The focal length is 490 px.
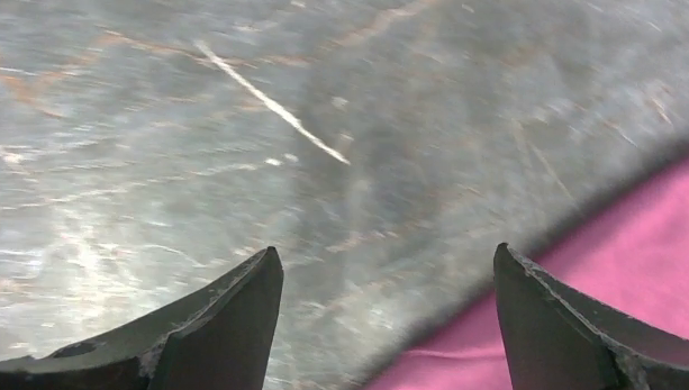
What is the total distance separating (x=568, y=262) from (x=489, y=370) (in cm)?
5.8

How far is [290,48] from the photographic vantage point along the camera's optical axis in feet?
0.615

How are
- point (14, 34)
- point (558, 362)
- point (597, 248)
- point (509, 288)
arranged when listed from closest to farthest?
point (558, 362)
point (509, 288)
point (14, 34)
point (597, 248)

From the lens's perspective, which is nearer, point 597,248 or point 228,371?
point 228,371

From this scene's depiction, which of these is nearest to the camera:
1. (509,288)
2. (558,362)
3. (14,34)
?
(558,362)

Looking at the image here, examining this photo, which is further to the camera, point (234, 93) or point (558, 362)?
point (234, 93)

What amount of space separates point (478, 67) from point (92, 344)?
0.550ft

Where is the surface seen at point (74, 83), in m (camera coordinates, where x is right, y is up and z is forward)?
(-0.094, 0.039, 0.181)

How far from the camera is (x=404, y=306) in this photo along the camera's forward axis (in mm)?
205

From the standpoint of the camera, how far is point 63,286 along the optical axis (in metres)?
0.189

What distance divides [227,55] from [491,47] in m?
0.105

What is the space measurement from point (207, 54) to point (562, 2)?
145 millimetres

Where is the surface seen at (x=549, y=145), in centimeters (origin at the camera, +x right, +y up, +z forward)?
(8.9, 2.2, 20.4)

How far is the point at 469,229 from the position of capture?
0.204 m

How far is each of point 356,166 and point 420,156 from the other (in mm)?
27

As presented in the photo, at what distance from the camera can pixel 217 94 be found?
7.35 inches

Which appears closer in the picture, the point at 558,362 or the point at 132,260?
the point at 558,362

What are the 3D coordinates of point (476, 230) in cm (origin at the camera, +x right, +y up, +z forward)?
(5.7, -1.6, 20.5)

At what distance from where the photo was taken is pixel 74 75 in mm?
181

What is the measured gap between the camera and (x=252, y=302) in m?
0.118

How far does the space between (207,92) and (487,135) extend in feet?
0.368

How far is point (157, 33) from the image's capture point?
182 millimetres

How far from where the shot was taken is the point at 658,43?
0.205 metres
